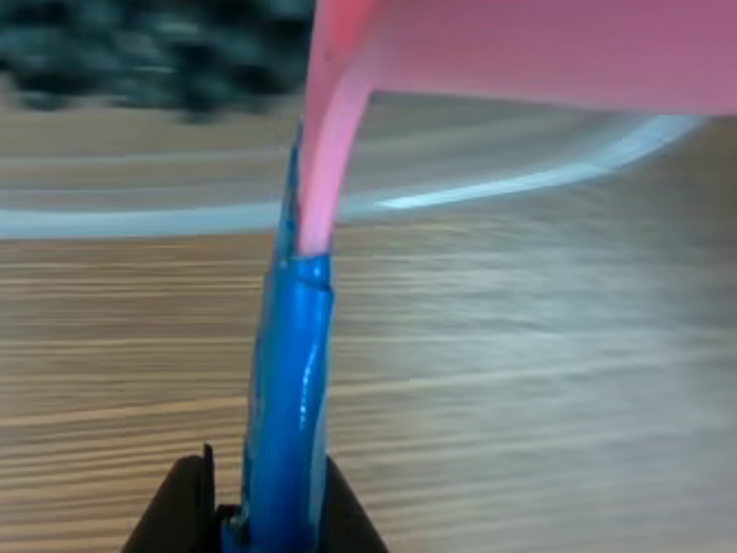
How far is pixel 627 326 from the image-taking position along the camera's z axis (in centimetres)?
25.0

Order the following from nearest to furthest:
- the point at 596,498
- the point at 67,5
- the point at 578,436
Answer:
the point at 67,5, the point at 578,436, the point at 596,498

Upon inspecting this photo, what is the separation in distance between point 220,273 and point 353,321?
0.147ft

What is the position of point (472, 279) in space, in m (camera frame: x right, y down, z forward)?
(0.030, 0.001, 0.223)

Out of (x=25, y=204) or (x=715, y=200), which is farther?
(x=715, y=200)

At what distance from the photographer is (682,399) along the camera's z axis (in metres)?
0.275

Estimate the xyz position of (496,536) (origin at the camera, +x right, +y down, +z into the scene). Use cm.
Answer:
(4.8, 10.0, 29.3)

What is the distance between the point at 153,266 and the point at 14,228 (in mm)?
38

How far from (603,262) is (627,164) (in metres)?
0.032

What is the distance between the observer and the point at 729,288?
252 mm

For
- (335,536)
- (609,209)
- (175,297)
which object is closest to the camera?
(335,536)

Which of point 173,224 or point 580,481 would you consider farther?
point 580,481

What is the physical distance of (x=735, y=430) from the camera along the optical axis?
0.292 m

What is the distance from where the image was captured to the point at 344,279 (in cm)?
21.2

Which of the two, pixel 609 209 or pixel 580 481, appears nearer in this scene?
pixel 609 209

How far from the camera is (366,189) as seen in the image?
0.647 feet

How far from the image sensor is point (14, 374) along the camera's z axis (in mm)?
199

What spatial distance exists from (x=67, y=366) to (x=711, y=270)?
202 mm

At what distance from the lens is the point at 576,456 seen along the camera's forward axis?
0.279 meters

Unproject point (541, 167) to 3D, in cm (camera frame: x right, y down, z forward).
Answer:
(4.7, -3.1, 20.8)

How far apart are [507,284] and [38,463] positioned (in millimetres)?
157

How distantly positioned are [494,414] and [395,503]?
50 millimetres

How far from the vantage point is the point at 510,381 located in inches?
9.84
